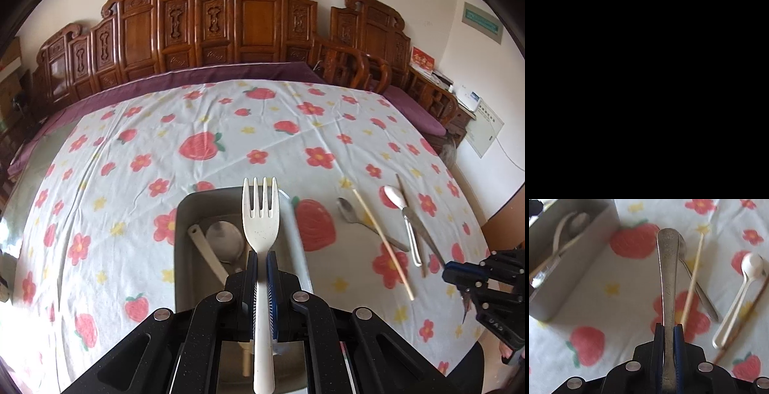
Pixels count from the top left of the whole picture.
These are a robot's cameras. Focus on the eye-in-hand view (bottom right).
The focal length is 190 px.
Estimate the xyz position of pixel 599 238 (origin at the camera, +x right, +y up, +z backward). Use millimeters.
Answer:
(-71, 82, -255)

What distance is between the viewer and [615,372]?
0.254ft

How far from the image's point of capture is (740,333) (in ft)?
0.647

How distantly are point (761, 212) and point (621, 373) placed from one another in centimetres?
35.7

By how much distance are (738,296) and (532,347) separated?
11.08 inches

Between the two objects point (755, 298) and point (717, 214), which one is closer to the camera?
point (755, 298)

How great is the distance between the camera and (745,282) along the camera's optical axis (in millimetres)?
224

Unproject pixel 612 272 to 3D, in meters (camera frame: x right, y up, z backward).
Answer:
(-0.051, 0.032, -0.253)

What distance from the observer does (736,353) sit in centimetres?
18.8

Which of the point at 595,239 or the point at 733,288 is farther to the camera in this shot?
the point at 595,239

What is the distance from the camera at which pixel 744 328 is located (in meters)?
0.199

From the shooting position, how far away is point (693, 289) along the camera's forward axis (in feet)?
0.749

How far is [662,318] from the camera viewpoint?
0.217 metres

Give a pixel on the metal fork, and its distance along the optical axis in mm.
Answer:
(668,267), 141 mm

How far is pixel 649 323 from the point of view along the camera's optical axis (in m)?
0.216

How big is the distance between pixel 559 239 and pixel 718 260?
24.5 centimetres

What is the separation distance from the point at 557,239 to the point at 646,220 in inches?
5.90

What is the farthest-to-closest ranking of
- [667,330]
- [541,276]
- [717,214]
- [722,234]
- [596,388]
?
[717,214] → [722,234] → [541,276] → [667,330] → [596,388]
